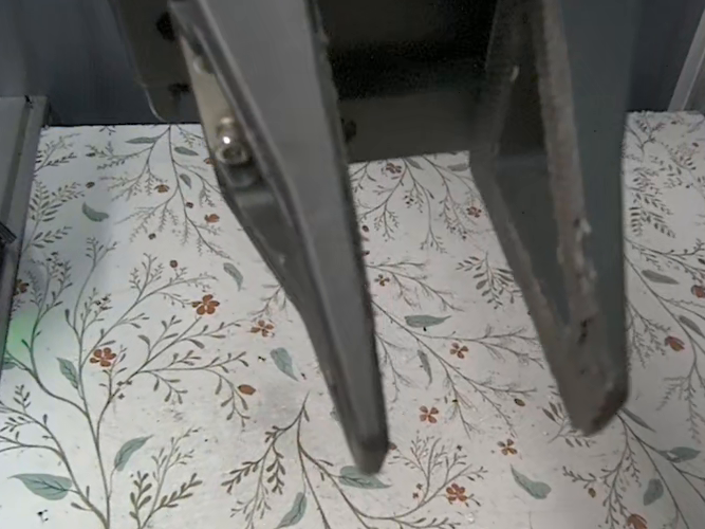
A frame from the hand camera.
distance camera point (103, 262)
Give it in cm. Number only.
55.4
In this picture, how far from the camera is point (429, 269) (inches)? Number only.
22.6
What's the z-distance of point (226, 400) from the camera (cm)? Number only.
46.0
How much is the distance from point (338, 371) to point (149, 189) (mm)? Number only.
560
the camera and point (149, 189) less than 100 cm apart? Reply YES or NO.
YES.
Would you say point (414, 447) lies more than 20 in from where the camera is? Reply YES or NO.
NO.
